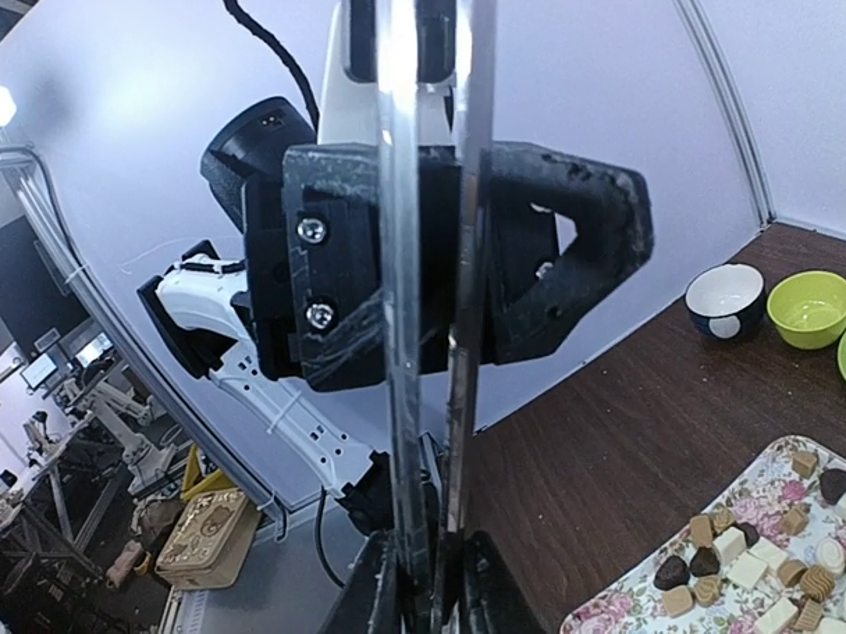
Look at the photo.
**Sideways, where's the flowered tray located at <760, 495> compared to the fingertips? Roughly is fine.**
Roughly 31 cm to the right.

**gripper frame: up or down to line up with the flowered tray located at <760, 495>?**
In the end effector's frame, pointing straight at the flowered tray located at <760, 495> requires the gripper to move down.

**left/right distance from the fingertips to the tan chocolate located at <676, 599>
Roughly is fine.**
For the tan chocolate located at <676, 599>: 21 cm to the right.

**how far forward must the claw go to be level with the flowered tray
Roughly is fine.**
Approx. 17 cm.

